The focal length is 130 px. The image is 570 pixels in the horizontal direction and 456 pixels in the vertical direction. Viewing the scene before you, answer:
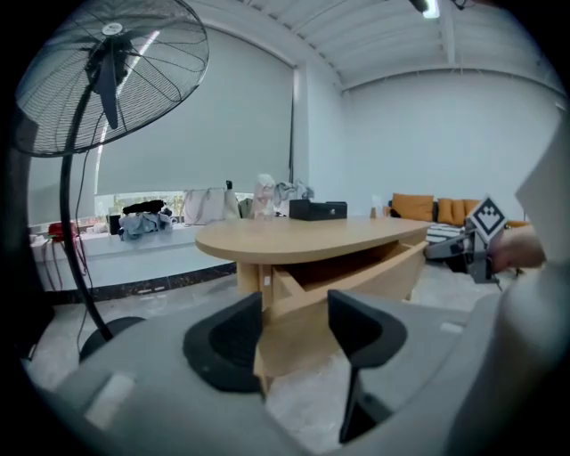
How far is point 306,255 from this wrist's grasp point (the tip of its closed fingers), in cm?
5.6

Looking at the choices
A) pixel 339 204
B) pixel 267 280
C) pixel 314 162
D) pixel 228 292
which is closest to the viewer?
pixel 267 280

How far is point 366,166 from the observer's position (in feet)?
5.758

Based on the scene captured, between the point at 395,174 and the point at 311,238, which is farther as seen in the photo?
the point at 395,174

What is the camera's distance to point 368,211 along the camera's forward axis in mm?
1822

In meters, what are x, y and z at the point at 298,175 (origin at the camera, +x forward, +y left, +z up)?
(1.420, -0.093, 0.543)

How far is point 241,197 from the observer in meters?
1.132

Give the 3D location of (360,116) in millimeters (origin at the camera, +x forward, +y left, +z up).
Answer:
(1665, -1127, 1763)

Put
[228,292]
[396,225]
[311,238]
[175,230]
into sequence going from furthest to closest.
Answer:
[228,292], [175,230], [396,225], [311,238]

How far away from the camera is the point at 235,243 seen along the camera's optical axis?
0.621 feet

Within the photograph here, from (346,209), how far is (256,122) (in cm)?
120.5

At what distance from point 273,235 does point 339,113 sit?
240.1 centimetres

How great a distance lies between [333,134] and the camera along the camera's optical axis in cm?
156.9

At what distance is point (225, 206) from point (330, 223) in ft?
2.244

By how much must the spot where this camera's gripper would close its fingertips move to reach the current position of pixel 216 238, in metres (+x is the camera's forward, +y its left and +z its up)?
(0.109, 0.137, 0.030)

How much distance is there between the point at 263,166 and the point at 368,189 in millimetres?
1516

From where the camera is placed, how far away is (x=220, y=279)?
0.854 meters

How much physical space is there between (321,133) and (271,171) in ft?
2.575

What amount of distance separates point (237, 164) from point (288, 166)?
0.600 metres

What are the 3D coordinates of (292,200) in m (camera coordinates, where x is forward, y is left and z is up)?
(0.544, -0.009, 0.101)

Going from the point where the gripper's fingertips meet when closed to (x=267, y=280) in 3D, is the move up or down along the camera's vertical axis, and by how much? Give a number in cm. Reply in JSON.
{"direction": "down", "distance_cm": 3.2}

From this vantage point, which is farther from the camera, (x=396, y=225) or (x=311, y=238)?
(x=396, y=225)

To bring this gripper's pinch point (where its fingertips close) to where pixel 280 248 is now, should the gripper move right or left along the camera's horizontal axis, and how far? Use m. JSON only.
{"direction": "left", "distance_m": 0.021}

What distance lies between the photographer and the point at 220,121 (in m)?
0.876

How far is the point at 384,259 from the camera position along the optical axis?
33.9 centimetres

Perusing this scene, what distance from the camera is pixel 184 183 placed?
0.796 m

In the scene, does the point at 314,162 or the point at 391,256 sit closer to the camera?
the point at 391,256
